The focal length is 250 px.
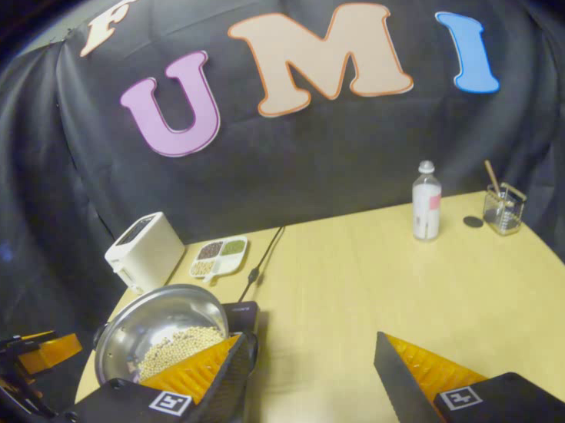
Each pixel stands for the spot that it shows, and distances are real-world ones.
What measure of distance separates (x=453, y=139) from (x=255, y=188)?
540 mm

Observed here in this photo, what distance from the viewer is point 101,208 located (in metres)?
0.689

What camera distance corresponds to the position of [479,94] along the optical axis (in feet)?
1.348

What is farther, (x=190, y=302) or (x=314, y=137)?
(x=314, y=137)

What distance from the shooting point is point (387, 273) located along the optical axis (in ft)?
1.388

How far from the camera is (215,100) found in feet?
1.677

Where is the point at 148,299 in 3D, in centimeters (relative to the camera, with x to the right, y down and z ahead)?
(-25.8, 17.7, 38.7)

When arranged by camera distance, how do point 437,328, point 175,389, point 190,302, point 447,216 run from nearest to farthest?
point 175,389 < point 437,328 < point 190,302 < point 447,216

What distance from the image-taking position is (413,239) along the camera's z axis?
19.26 inches

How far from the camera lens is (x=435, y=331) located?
10.71 inches

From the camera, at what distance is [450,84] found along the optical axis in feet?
1.376

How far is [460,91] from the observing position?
1.387ft

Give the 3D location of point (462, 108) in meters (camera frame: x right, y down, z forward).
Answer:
(0.435, -0.317, 0.447)

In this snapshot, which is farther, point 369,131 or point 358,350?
point 369,131

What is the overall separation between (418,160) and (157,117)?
67.8cm

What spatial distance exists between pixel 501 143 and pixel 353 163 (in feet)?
1.518

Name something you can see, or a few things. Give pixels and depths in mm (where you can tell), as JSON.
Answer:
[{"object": "power cord", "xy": [262, 260]}, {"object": "pot", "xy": [158, 323], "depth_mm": 379}, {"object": "cooktop", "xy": [243, 312]}, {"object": "small bottle", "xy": [427, 202], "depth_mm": 431}]

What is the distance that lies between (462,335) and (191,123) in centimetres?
72.8
